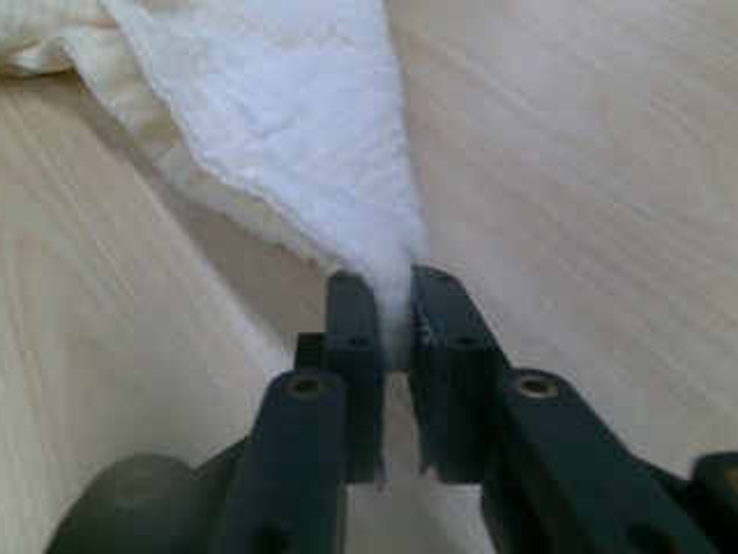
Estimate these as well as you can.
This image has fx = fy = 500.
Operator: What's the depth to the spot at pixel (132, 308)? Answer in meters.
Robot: Around 0.134 m
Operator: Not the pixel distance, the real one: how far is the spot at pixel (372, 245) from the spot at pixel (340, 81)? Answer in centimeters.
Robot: Around 7.5 cm
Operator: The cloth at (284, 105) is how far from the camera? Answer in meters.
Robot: Around 0.146 m
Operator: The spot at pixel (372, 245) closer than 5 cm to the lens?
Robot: No
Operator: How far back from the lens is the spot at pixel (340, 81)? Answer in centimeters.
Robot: Around 15.5 cm
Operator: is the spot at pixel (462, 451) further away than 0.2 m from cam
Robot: No
